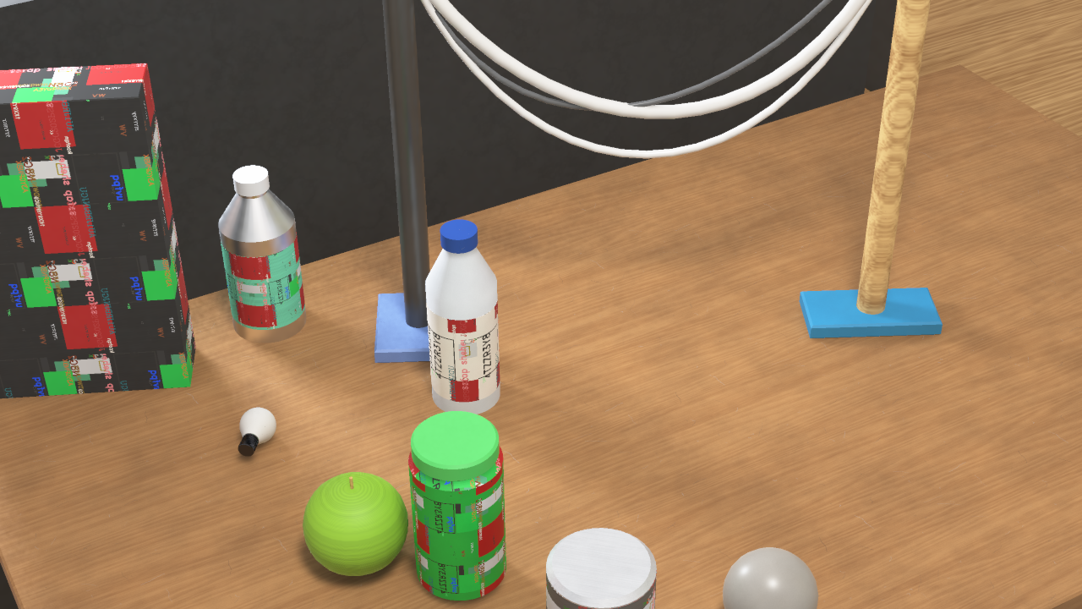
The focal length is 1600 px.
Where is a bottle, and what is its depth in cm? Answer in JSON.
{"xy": [462, 323], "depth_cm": 130.1}
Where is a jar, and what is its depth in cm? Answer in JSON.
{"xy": [458, 505], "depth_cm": 112.3}
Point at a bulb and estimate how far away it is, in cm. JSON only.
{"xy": [255, 430], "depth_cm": 131.1}
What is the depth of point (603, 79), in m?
1.83
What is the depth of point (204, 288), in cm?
171.0
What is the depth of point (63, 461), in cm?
131.6
